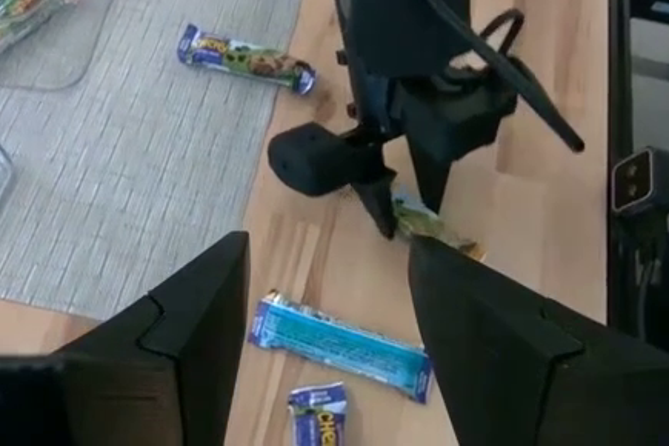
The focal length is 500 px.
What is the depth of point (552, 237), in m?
0.407
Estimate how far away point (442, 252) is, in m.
0.095
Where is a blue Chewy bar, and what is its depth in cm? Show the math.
Pixel: (317, 402)
Opposite edges: (292, 414), (345, 414)
Apparent size = 345 - 292 = 53 px
Actual size ~ 3.6 cm
Distance = focal length * actual size / apparent size = 500 * 3.6 / 53 = 34.0 cm
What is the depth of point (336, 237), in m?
0.404
